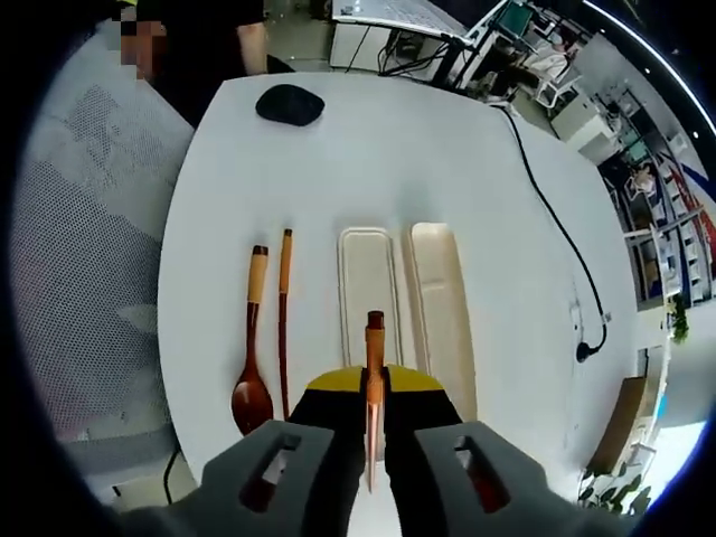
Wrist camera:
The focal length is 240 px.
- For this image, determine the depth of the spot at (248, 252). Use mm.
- The spot at (248, 252) is at a depth of 211mm.
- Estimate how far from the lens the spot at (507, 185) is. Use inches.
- The camera is separated from the spot at (507, 185) by 12.7in.
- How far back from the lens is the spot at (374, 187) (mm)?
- Measured from the camera, the spot at (374, 187) is 261mm away.
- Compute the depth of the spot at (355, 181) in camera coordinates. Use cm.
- Measured from the camera, the spot at (355, 181) is 25.8cm away.
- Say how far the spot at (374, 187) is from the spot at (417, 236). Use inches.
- Going straight from the spot at (374, 187) to the spot at (417, 236) covers 3.0in.
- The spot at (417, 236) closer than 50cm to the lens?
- Yes
